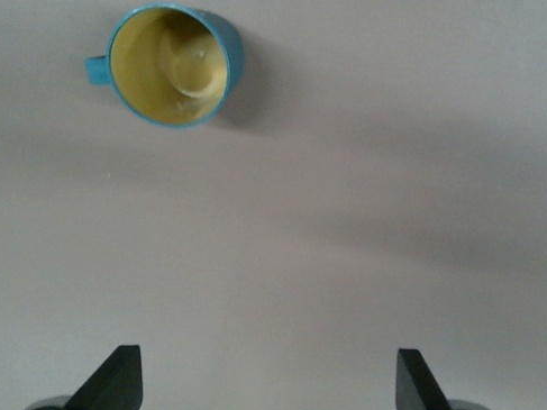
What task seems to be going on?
Possibly reaching for a mug.
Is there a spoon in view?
No, there is no spoon in view.
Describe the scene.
A blue mug with a yellow inside sits near the upper left of a plain, pale surface. Two black gripper fingers show at the bottom edge, and soft shadows fall across the surface.
Say how far point (272, 175) is from the cup at (171, 65). Answer in cm. Answer in JSON.
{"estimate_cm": 13}
which one closer to camera, point (85, 344) or the cup at (171, 65)? Answer in JSON.
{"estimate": "cup at (171, 65)"}
